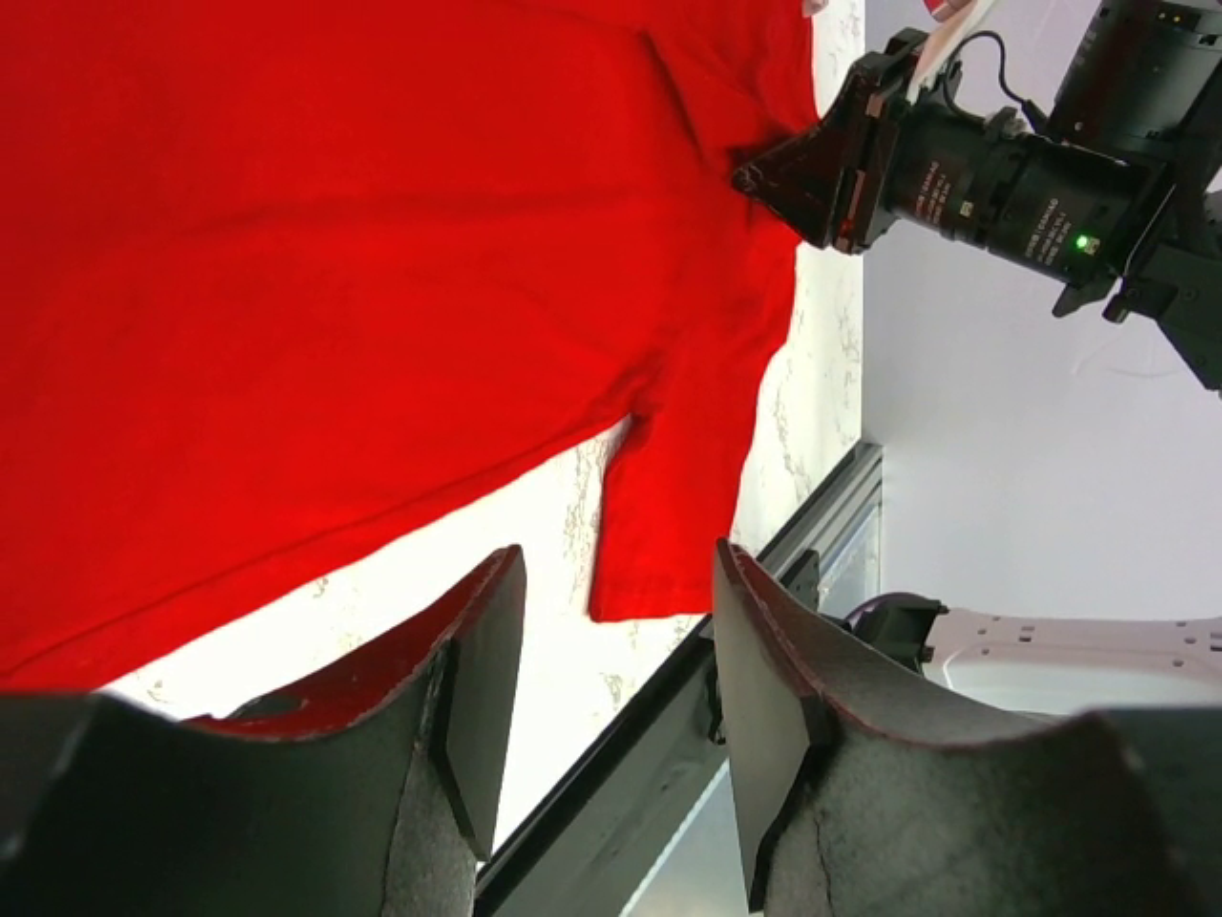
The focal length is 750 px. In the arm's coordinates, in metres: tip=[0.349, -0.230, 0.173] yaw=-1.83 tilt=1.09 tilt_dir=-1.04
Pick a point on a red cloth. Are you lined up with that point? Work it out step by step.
Red cloth: pixel (346, 258)
Going straight down, the gripper lands at: (221, 462)
Error right in the image ≈ 0.051 m
Error up in the image ≈ 0.067 m
Image right, in the arm's axes = (cos(yaw), sin(yaw)) = (cos(-1.83), sin(-1.83)) = (-0.256, -0.967)
Image up, in the arm's axes = (-sin(yaw), cos(yaw)) = (0.967, -0.256)
Move = error right × image right + error up × image up = 0.051 × (-0.256, -0.967) + 0.067 × (0.967, -0.256) = (0.052, -0.066) m
New position = tip + move = (0.349, -0.230) + (0.052, -0.066) = (0.401, -0.296) m
Distance to move = √(0.052² + (-0.066)²) = 0.084 m
Lined up (within 0.02 m)? 0.084 ≥ 0.02, so no
